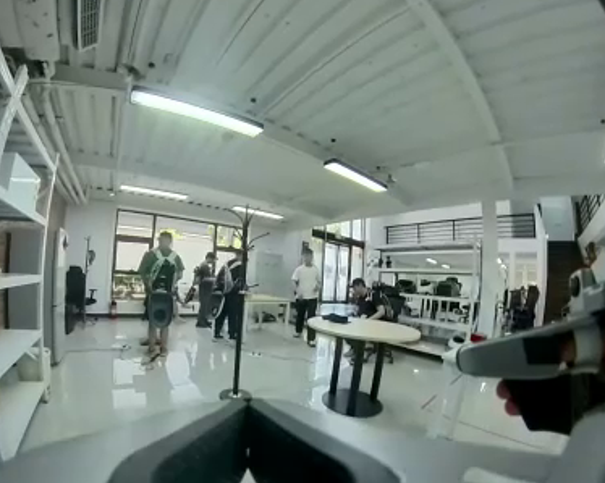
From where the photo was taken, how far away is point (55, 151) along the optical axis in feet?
6.556

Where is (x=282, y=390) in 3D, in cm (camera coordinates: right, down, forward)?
(-14.7, 140.3, 204.9)

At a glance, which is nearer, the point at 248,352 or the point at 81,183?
the point at 248,352

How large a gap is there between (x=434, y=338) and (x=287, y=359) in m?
2.928

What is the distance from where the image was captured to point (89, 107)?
1.940 m

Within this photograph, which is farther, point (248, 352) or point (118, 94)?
point (248, 352)

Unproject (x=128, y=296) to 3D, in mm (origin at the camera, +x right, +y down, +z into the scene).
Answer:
(-3525, 1033, 4099)

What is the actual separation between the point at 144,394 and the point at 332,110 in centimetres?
323.8

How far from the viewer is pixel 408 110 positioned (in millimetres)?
2411

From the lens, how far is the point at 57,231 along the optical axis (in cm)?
170.3

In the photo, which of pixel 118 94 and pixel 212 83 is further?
pixel 212 83

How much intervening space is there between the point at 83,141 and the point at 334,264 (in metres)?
5.376

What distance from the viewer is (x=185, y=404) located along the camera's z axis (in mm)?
1490

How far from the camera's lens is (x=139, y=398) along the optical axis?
1419 millimetres

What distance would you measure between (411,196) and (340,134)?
2.469 meters

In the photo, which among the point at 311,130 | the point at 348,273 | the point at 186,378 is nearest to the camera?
the point at 186,378

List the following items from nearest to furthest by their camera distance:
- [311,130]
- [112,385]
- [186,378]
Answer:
[112,385] → [186,378] → [311,130]

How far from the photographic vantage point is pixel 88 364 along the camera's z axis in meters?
1.734

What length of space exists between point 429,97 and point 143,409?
142.86 inches

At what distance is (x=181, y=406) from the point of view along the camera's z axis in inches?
57.35

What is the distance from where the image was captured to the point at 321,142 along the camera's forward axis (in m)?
3.137

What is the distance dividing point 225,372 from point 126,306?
10.973ft

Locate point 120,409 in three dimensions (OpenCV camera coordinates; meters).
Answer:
(-1.297, 1.209, 1.194)
